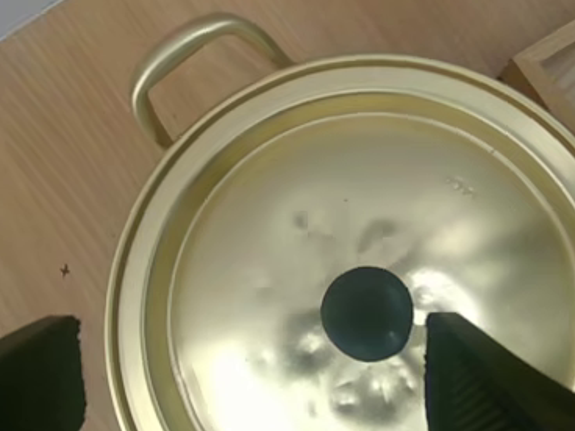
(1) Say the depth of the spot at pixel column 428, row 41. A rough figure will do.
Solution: The depth of the spot at pixel column 428, row 41 is 27 cm.
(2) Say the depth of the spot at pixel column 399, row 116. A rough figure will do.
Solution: The depth of the spot at pixel column 399, row 116 is 20 cm.
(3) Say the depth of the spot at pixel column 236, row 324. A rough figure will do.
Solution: The depth of the spot at pixel column 236, row 324 is 20 cm.
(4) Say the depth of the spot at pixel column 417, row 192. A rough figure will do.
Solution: The depth of the spot at pixel column 417, row 192 is 20 cm.
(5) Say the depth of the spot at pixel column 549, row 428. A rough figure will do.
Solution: The depth of the spot at pixel column 549, row 428 is 7 cm.
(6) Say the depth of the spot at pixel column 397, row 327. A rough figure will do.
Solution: The depth of the spot at pixel column 397, row 327 is 17 cm.
